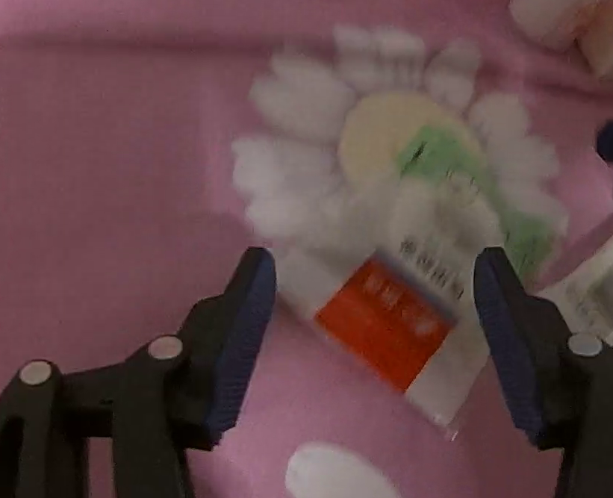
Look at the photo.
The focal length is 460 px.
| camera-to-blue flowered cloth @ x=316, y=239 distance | blue flowered cloth not visible |
